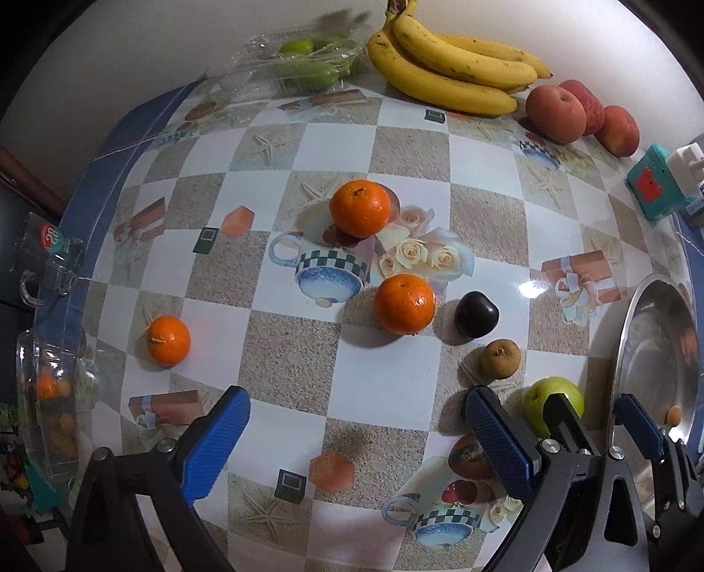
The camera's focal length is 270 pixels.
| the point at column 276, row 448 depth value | 15.9 cm |
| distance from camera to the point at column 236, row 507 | 14.8 cm |
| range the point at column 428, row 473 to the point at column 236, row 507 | 14.4 cm |
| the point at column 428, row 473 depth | 15.0 cm |
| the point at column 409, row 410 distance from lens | 16.0 cm |
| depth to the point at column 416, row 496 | 14.6 cm |
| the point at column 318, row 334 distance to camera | 17.5 cm |
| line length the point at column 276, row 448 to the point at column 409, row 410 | 9.2 cm |
